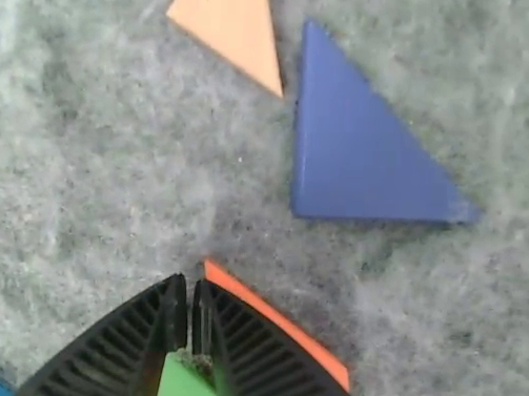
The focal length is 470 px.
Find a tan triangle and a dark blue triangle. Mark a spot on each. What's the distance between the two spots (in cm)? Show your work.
Tan triangle: at (222, 5), depth ≈ 11.2 cm
Dark blue triangle: at (362, 168), depth ≈ 11.9 cm
Offset in the image plane ≈ 5.1 cm
Depth offset = 11.9 - 11.2 = 0.7 cm
Distance = sqrt(offset in the image plane^2 + depth offset^2) = sqrt(5.1^2 + 0.7^2) = 5.1 cm
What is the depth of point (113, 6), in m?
0.119
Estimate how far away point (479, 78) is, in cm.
12.1
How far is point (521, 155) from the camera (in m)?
0.125
